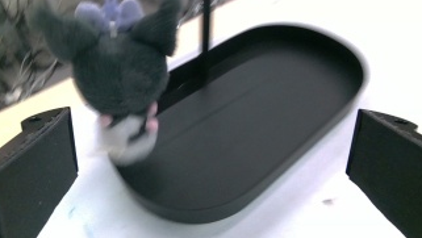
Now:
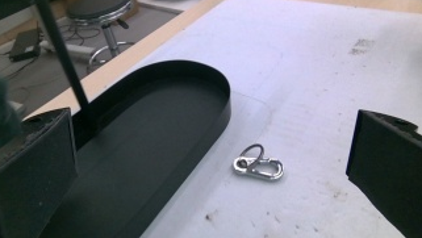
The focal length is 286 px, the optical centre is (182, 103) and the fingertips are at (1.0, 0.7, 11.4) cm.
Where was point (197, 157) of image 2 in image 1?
[321, 135]
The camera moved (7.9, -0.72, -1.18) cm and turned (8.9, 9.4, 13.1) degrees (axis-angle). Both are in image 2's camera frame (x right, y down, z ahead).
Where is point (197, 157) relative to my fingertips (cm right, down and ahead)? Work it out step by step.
In image 1: (321, 135)
Lens distortion: small
Without the rotation = (321, 135) rotated by (-8.9, -9.4, -13.1) degrees = (278, 151)
Disparity in x = 278 - 197 = 81 px
Pixels from centre = 278 - 182 = 96 px
Depth = (focal length * move right - pixels from centre * move ahead) / disparity = (286 * 7.9 - 96 * (-1.18)) / 81 = (2259.4 - (-113.28)) / 81 = 2372.68 / 81 = 29.3 cm
Right of the camera = (x - centre x) * depth / focal length = (197 - 182) * 29.3 / 286 = 1.5 cm
Down from the camera = (y - centre y) * depth / focal length = (157 - 103) * 29.3 / 286 = 5.5 cm
From the fingertips = (right, down, depth) - fingertips = (1.5, 5.5, 29.3) - (1.0, 0.7, 11.4) = (0.5, 4.8, 17.9) cm
Is that point where the fingertips would close? no
